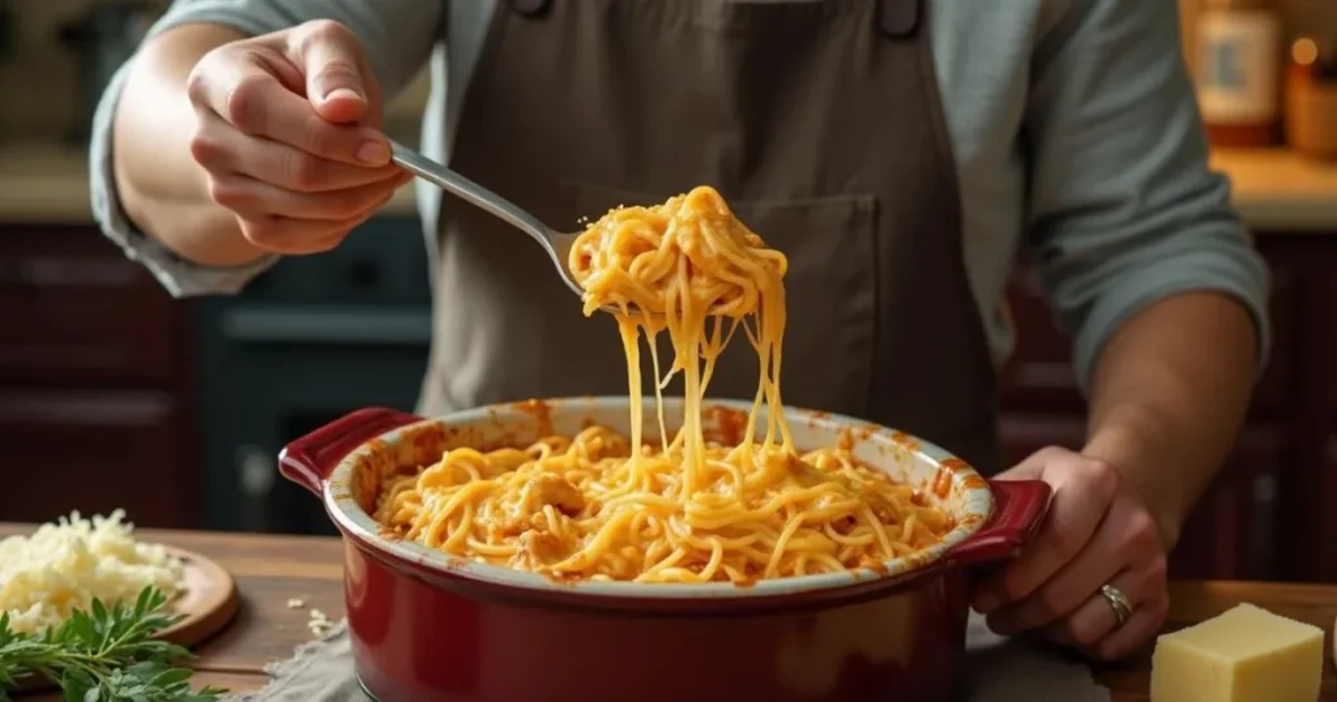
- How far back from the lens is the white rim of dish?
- 95.2 centimeters.
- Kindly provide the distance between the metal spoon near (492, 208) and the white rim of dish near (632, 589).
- roughly 23.8 centimeters
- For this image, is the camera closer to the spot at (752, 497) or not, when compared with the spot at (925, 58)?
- yes
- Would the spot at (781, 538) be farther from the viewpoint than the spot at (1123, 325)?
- no
